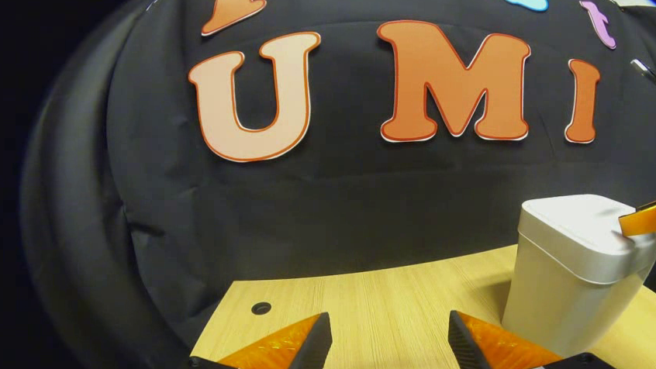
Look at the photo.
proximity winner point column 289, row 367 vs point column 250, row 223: point column 289, row 367
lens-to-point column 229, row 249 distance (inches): 22.7
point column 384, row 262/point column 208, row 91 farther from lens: point column 384, row 262
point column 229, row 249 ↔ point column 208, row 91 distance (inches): 16.5
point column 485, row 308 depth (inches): 16.1
